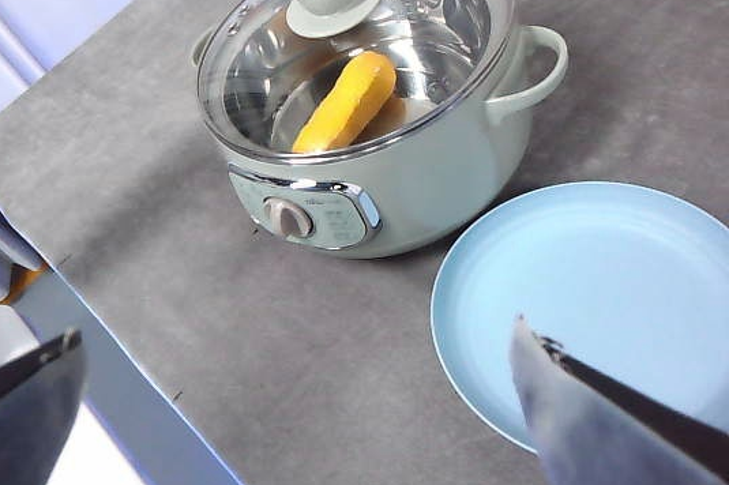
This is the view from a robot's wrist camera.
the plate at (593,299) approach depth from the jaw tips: 9.8in
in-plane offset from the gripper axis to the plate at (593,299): 7.6in to the right, then 4.7in down
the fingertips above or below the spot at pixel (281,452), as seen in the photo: above
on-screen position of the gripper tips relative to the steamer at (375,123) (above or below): below
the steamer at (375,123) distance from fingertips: 15.7in
